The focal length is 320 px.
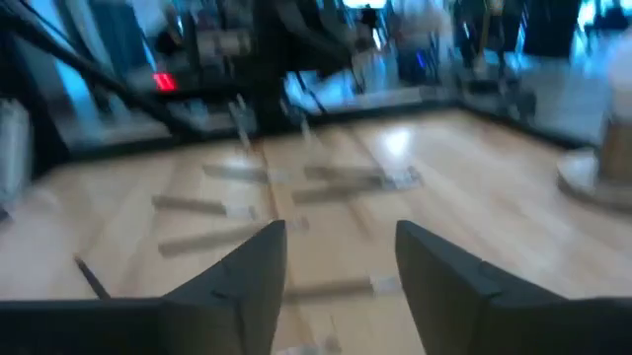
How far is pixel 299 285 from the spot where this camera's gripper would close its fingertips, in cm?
15.1

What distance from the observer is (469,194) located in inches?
13.46

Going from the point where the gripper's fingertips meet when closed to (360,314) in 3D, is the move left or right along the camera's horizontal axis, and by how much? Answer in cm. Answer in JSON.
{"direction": "right", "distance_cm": 2.2}

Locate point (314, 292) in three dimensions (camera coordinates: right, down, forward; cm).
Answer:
(0.1, 8.4, 23.8)

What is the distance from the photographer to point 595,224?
28.1cm

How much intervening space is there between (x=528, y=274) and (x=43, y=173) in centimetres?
63.8

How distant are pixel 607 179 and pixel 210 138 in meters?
0.526

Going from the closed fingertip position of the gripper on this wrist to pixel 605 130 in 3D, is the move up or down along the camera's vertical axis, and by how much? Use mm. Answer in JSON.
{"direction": "up", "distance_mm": 65}

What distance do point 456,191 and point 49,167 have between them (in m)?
0.596

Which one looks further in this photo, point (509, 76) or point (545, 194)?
point (509, 76)

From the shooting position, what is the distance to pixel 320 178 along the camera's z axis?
404 millimetres

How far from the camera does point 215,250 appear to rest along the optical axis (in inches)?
11.49

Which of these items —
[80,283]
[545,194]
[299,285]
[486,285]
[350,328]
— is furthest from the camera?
[545,194]

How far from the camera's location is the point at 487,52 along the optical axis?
12.740 ft

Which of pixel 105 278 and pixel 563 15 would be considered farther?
pixel 563 15

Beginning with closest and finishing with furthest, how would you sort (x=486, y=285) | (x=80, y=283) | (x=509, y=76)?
(x=486, y=285) < (x=80, y=283) < (x=509, y=76)

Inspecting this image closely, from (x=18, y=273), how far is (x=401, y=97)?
0.639m

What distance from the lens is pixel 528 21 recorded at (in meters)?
3.808

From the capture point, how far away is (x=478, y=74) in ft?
12.462

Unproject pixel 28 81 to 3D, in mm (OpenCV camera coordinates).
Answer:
(-410, -141, 456)

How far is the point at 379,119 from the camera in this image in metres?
0.601

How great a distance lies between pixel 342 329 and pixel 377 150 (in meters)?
0.308

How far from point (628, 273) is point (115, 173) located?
58.2 cm

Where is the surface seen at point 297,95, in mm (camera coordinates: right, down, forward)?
(-29, -158, 601)

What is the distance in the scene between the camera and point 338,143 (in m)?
0.509

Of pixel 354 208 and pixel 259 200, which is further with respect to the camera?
pixel 259 200

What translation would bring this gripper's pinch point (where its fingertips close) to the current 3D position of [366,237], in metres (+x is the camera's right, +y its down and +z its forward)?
(0.038, 0.034, 0.183)
